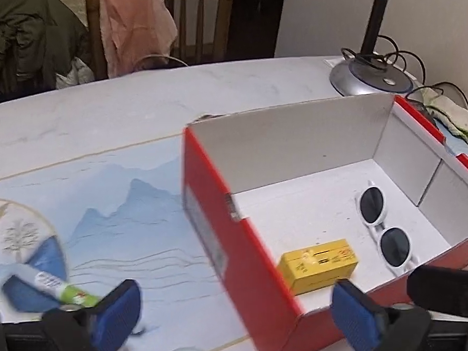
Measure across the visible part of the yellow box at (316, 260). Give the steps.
Real size ≈ 4.3 cm
Opposite edges: (312, 245), (325, 287)
Apparent size = √((325 - 312)² + (287 - 245)²) = 44 px
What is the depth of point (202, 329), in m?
0.332
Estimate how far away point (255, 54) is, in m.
2.430
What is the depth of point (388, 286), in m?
0.261
